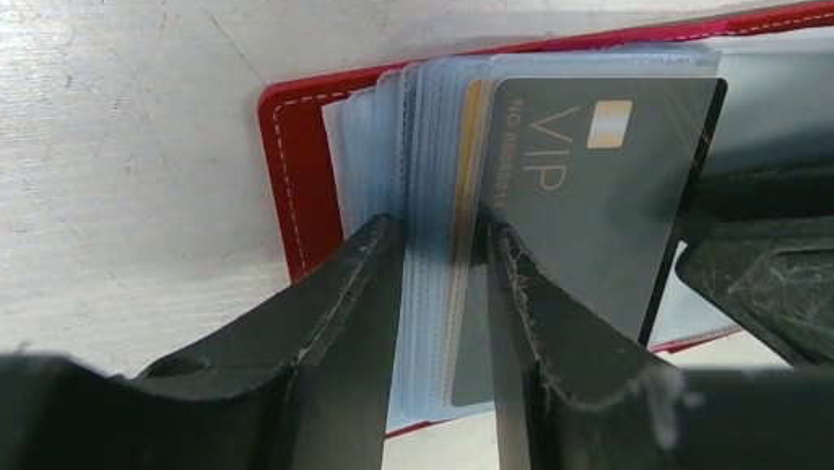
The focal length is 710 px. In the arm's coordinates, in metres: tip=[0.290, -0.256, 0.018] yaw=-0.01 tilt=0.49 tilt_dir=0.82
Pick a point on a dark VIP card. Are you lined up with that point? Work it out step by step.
Dark VIP card: at (584, 194)
Where the gripper would land: (434, 222)
Error right in the image ≈ 0.035 m
Error up in the image ≈ 0.001 m
Image right, in the arm's axes = (cos(yaw), sin(yaw)) = (cos(-0.01), sin(-0.01)) = (1.000, -0.010)
Image up, in the arm's axes = (-sin(yaw), cos(yaw)) = (0.010, 1.000)
Move = error right · image right + error up · image up = 0.035 · (1.000, -0.010) + 0.001 · (0.010, 1.000) = (0.035, 0.001) m
Target = tip + move = (0.290, -0.256) + (0.035, 0.001) = (0.325, -0.255) m
Distance to move = √(0.035² + 0.001²) = 0.035 m
Lined up (within 0.02 m)? 0.035 ≥ 0.02, so no
